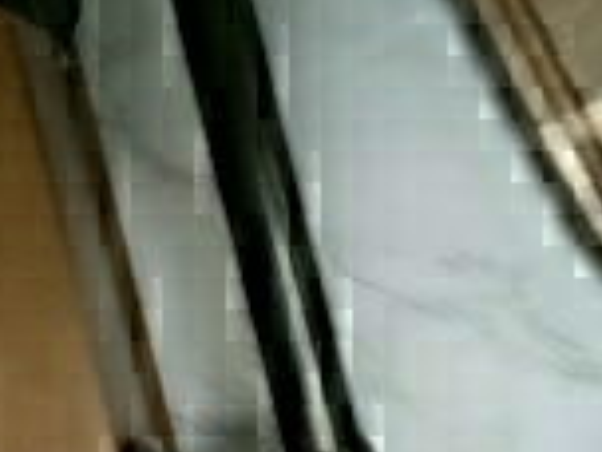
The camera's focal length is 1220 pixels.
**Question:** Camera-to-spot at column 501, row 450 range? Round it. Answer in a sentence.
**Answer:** The spot at column 501, row 450 has a depth from the camera of 16in.

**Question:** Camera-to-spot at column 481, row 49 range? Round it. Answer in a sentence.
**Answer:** The spot at column 481, row 49 has a depth from the camera of 16in.

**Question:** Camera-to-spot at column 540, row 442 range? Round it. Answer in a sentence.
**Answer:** The spot at column 540, row 442 has a depth from the camera of 16in.

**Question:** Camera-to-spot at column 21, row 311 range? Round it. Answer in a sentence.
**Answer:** The spot at column 21, row 311 has a depth from the camera of 11in.

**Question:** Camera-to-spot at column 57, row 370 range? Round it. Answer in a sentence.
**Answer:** The spot at column 57, row 370 has a depth from the camera of 11in.

